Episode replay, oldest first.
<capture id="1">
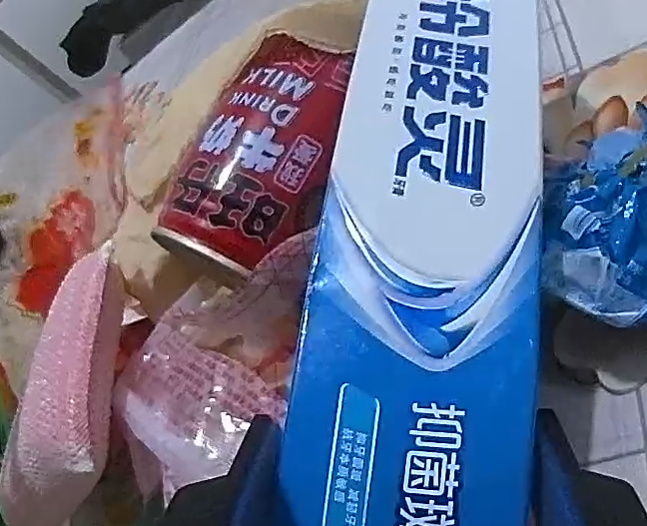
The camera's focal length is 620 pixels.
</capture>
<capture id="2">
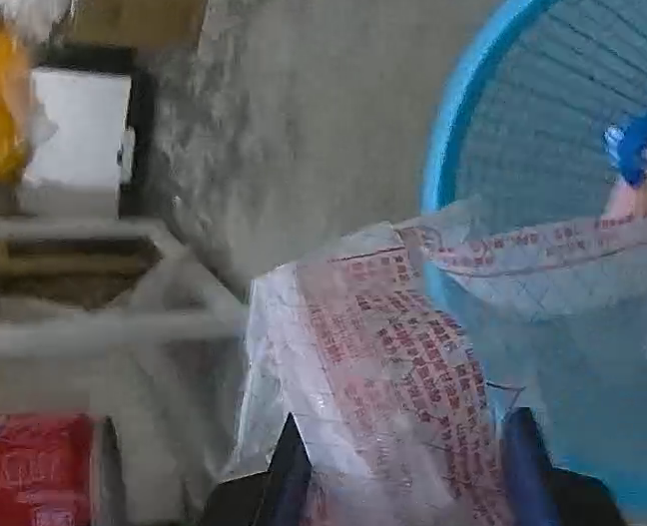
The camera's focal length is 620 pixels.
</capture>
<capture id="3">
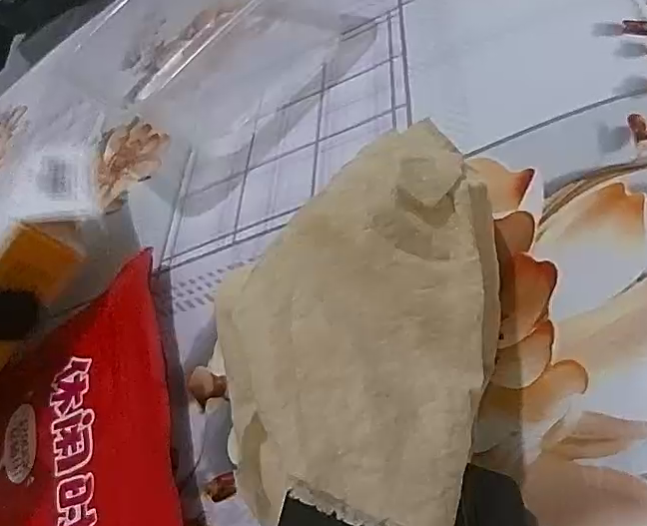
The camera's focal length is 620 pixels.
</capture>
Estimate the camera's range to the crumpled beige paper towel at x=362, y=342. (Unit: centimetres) 9.8 cm
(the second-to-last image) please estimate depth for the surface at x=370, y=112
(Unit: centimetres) 74.1 cm
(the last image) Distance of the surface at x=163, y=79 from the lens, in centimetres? 32.0 cm
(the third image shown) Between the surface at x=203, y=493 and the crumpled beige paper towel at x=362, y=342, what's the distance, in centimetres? 8.2 cm
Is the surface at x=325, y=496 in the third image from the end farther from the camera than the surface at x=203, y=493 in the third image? nope
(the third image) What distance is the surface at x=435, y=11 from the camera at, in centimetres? 21.4 cm
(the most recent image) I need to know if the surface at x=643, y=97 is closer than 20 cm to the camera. yep
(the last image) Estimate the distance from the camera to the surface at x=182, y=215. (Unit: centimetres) 23.0 cm
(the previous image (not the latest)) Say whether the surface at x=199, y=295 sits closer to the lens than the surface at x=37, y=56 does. yep
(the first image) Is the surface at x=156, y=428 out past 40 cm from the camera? nope
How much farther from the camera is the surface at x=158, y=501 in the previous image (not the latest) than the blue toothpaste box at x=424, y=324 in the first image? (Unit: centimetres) 112.2 cm
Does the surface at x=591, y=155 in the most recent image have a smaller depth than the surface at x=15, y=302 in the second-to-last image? yep
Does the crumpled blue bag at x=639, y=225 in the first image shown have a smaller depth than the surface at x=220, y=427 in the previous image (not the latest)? yep
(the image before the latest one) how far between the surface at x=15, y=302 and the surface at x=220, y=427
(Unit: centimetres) 64.3 cm
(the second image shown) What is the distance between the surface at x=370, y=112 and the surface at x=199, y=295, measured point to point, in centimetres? 47.6 cm
